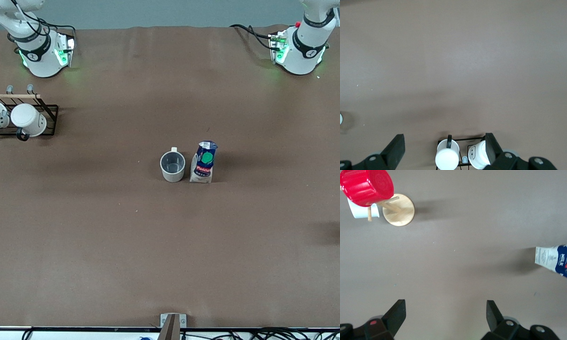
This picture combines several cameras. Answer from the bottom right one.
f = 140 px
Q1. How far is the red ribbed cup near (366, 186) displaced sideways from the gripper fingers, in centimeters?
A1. Close to 16.2 cm left.

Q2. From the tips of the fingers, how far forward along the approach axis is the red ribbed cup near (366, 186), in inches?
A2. 4.7 in forward.

